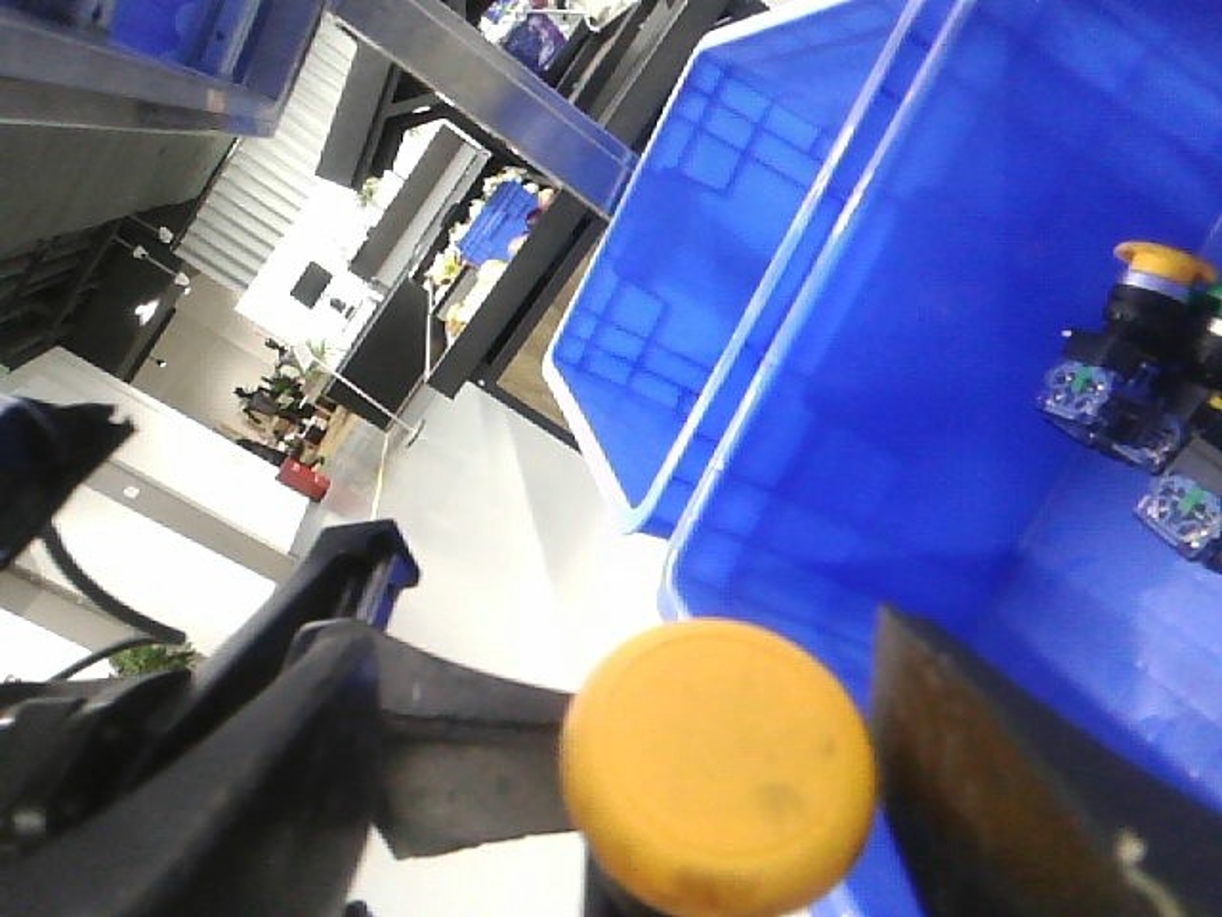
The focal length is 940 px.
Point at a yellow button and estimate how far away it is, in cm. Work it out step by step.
Pixel: (718, 778)
Edges: (562, 767), (873, 767)
Apparent span = 873 - 562 = 311 px
Actual span ~ 3.6 cm
Distance from the camera = focal length * actual span / apparent span = 940 * 3.6 / 311 = 10.9 cm
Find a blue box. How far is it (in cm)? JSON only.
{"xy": [888, 467], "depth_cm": 43.8}
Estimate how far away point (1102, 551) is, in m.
0.415
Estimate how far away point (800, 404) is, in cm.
42.1
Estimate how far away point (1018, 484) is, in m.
0.452
